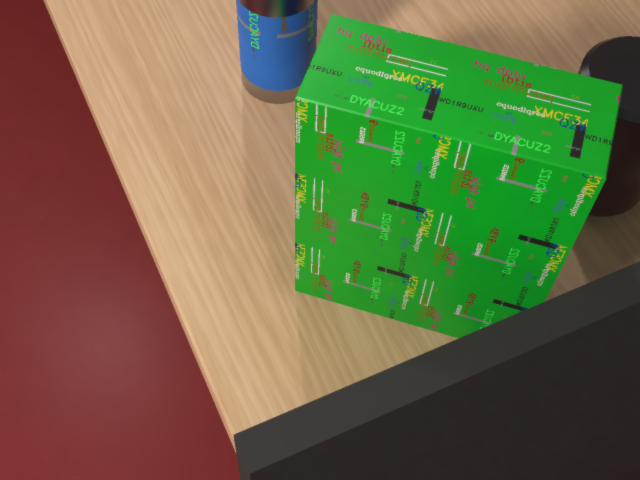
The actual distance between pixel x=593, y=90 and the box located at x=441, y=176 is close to 9 cm.
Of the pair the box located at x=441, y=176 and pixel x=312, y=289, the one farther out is pixel x=312, y=289.
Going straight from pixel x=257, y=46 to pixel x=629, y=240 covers 30 cm.
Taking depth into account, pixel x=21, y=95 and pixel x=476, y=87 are 128 cm apart.
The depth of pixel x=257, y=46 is 64 cm.
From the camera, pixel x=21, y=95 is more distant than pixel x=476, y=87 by 112 cm.
